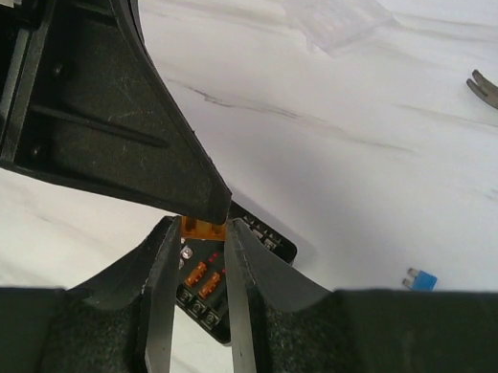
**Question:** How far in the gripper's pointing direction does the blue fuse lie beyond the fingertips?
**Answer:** About 3.6 centimeters along the axis.

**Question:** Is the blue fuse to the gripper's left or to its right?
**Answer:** Right, that's it.

